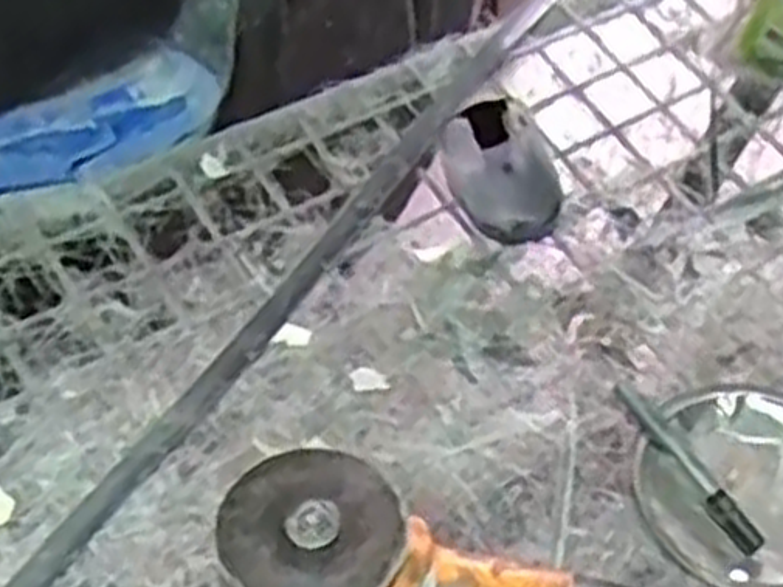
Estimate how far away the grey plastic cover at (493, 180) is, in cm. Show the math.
Edge pixels: (469, 105), (537, 240)
True size ≈ 11.3 cm
Apparent size = √((537 - 469)² + (240 - 105)²) = 151 px
Focal length ≈ 1180 px
Depth = focal length × true size / apparent size = 1180 × 11.3 / 151 = 88.3 cm
